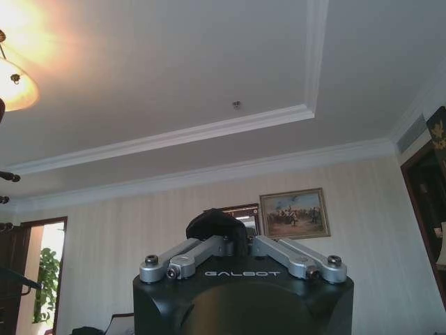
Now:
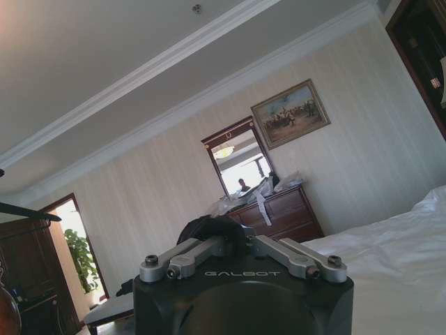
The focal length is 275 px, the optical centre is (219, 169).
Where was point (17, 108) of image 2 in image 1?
[52, 132]
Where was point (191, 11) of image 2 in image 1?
[231, 105]
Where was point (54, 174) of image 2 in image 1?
[58, 192]
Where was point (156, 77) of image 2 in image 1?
[182, 144]
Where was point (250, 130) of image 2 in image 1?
[252, 217]
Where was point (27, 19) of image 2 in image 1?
[92, 76]
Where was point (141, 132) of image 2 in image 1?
[152, 182]
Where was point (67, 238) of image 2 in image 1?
[42, 256]
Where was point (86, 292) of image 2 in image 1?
[35, 321]
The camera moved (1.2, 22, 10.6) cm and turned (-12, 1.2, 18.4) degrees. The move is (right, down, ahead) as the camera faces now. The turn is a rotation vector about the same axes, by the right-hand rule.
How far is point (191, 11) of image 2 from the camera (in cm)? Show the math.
Match in image 1: (231, 105)
Lens distortion: small
Corrected for the turn = (231, 105) rotated by (12, -1.2, -18.4) degrees = (194, 42)
Parallax in y = 42 - 11 = 31 px
Pixels from centre = 42 - 169 = -127 px
Depth = (focal length * move down - pixels from centre * move ahead) / parallax = (275 * 22 - (-127) * 10.6) / 31 = (6050 - (-1346.2)) / 31 = 7396.2 / 31 = 238.6 cm
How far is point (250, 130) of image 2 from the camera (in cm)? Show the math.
Match in image 1: (252, 217)
Lens distortion: small
Corrected for the turn = (252, 217) rotated by (12, -1.2, -18.4) degrees = (250, 148)
Parallax in y = 148 - 130 = 18 px
Pixels from centre = 148 - 169 = -21 px
Depth = (focal length * move down - pixels from centre * move ahead) / parallax = (275 * 22 - (-21) * 10.6) / 18 = (6050 - (-222.6)) / 18 = 6272.6 / 18 = 348.5 cm
